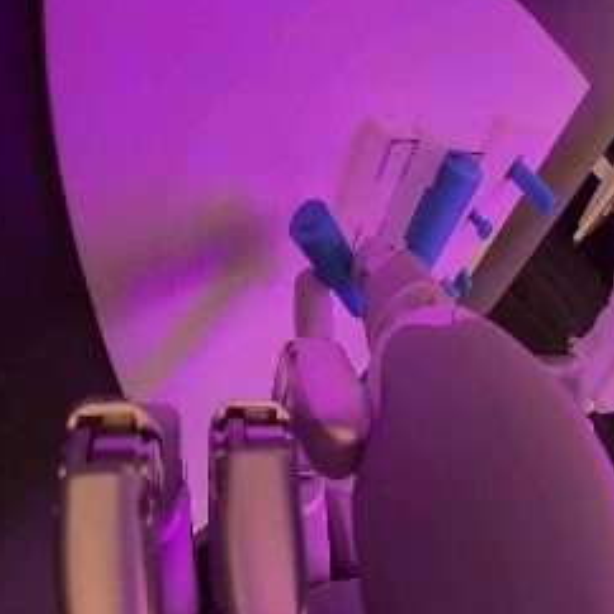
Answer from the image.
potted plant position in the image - no potted plant in view
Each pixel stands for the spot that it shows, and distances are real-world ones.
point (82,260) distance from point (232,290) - 6.6 cm
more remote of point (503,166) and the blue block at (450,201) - point (503,166)
